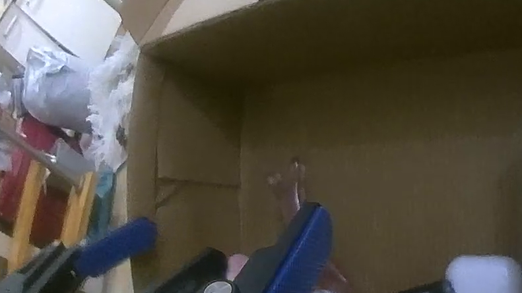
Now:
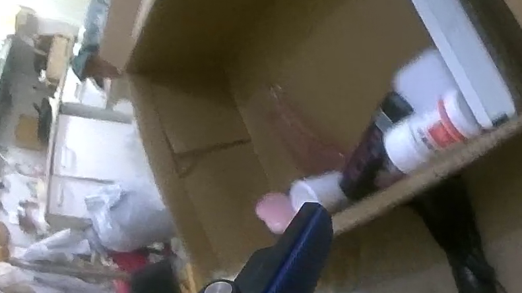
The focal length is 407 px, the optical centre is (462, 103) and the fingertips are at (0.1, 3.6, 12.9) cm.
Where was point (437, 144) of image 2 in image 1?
out of view
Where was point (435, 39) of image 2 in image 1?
out of view
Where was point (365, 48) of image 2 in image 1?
[426, 202]
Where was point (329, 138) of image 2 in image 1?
[339, 257]
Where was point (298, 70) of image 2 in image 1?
[332, 166]
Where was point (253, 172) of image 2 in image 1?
[228, 225]
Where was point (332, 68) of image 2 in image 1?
[377, 194]
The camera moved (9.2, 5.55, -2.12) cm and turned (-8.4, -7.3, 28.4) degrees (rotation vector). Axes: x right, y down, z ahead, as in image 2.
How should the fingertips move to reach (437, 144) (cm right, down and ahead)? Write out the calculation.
Match in image 1: out of view, so can't triangulate
Estimated depth ≈ 19.0 cm
Right of the camera = (x − centre x) × depth / focal length = (437 − 462) × 19.0 / 407 = -1.2 cm
Down from the camera = (y − centre y) × depth / focal length = (144 − 103) × 19.0 / 407 = 1.9 cm
Offset = (right, down, depth) − fingertips = (-1.2, 1.9, 19.0) − (0.1, 3.6, 12.9) = (-1.3, -1.7, 6.1) cm
If I closed now, would that point be between the fingertips? no
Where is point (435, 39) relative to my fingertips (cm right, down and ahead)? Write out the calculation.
Match in image 1: out of view, so can't triangulate
Estimated depth ≈ 18.7 cm
Right of the camera = (x − centre x) × depth / focal length = (435 − 462) × 18.7 / 407 = -1.2 cm
Down from the camera = (y − centre y) × depth / focal length = (39 − 103) × 18.7 / 407 = -2.9 cm
Offset = (right, down, depth) − fingertips = (-1.2, -2.9, 18.7) − (0.1, 3.6, 12.9) = (-1.3, -6.5, 5.8) cm
If I closed now, would that point be between the fingertips? no
